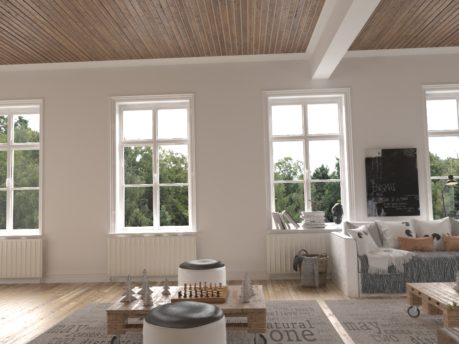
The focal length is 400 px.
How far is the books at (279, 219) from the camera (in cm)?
548.1
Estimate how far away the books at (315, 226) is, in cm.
545.7
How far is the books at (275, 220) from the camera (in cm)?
549.4
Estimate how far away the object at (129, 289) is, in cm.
323.7
